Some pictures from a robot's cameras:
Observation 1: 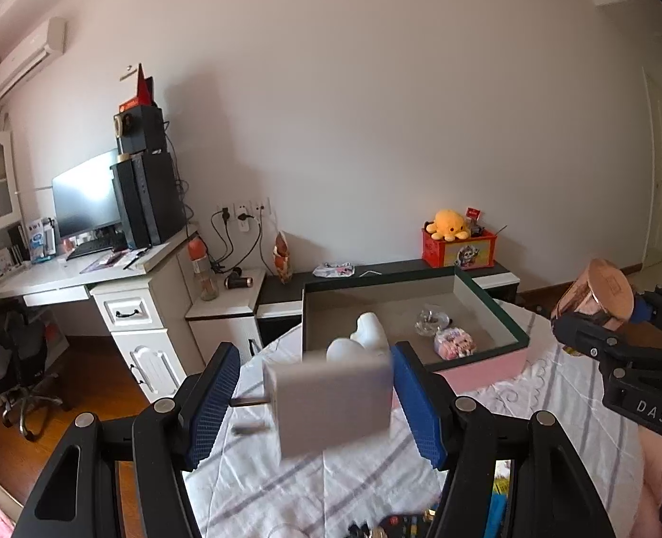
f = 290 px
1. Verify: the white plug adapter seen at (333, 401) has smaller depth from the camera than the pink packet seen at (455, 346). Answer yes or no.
Yes
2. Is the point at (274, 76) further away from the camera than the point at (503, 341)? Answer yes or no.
Yes
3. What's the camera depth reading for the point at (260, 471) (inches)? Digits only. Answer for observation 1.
9.0
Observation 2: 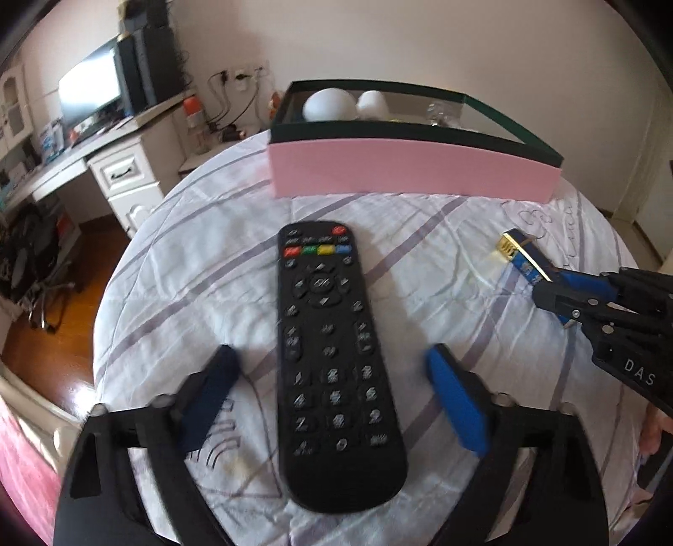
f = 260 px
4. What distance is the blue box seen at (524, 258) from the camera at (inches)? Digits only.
5.2
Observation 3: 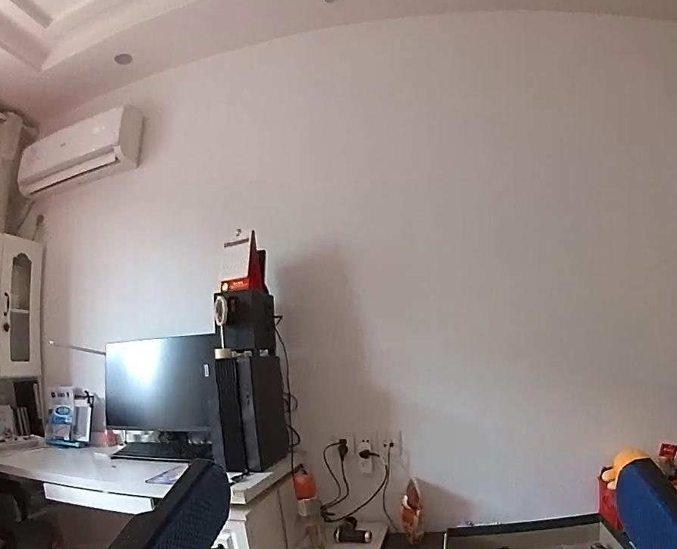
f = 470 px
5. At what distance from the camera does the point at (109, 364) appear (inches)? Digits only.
68.1
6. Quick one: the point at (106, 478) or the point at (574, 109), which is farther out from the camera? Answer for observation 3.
point at (574, 109)
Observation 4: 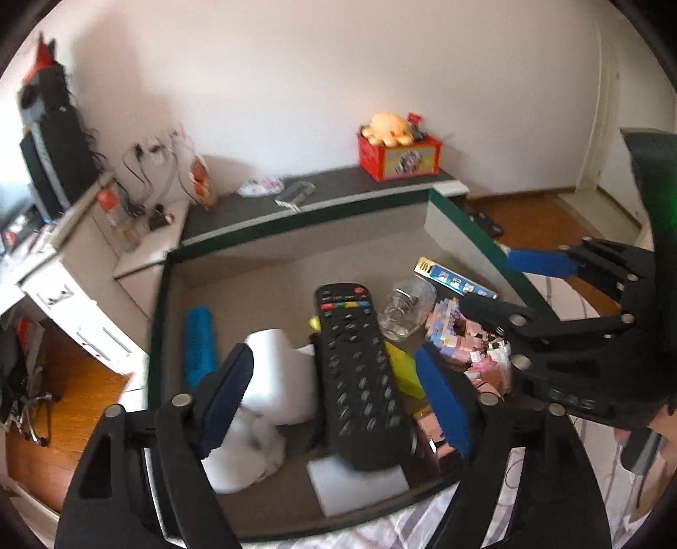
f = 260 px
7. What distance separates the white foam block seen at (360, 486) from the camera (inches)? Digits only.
3.9
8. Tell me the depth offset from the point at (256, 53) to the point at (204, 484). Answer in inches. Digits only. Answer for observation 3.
-77.1
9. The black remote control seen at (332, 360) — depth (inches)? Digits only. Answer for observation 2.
3.7
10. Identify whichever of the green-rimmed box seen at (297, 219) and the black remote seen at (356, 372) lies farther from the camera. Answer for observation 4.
green-rimmed box
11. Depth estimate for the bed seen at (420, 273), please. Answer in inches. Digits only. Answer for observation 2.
5.4
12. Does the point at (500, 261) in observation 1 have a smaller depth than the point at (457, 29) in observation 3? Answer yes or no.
Yes
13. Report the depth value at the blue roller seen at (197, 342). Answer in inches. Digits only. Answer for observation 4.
7.3
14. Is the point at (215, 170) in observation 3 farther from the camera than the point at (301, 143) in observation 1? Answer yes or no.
Yes
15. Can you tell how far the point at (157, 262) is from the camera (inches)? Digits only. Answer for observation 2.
5.6
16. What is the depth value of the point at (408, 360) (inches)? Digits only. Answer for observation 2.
4.2
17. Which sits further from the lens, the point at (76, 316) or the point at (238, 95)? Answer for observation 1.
point at (76, 316)
